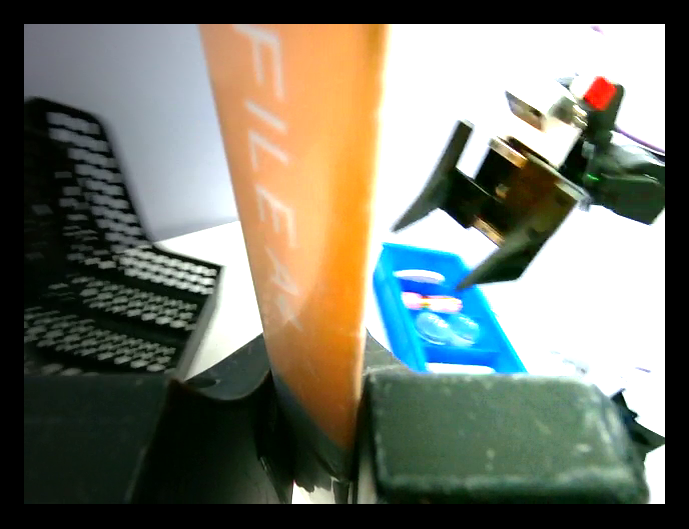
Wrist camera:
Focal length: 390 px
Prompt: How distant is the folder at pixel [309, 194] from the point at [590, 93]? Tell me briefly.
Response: Estimated: 396 millimeters.

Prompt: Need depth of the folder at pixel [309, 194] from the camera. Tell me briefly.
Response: Close to 47 millimeters.

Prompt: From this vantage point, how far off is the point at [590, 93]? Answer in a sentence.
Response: That's 340 millimeters.

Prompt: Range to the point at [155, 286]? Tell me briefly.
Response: 585 millimeters, roughly.

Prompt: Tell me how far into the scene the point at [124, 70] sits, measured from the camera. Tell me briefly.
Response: Around 540 millimeters.

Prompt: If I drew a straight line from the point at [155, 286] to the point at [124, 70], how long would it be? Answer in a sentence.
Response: My estimate is 307 millimeters.

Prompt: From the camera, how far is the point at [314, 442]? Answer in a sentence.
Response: Its depth is about 79 millimeters.

